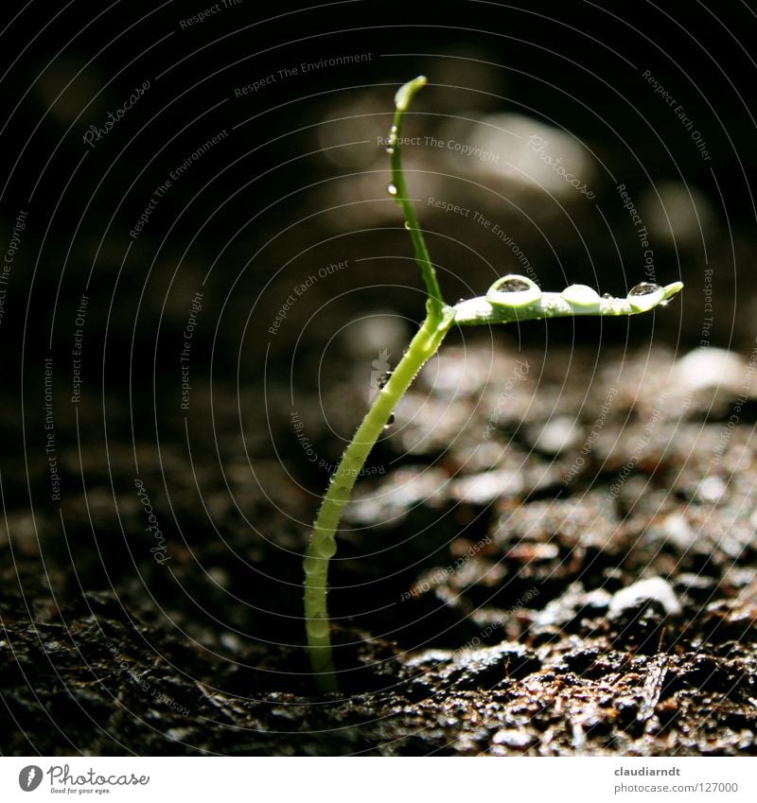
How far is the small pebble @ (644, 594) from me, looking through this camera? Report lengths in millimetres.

102 mm

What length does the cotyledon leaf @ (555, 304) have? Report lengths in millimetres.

16 mm

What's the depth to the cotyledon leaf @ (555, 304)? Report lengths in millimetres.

81 mm

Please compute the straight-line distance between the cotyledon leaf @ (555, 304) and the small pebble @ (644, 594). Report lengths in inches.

1.3 in

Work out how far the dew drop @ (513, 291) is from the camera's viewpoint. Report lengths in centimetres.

8.3 cm

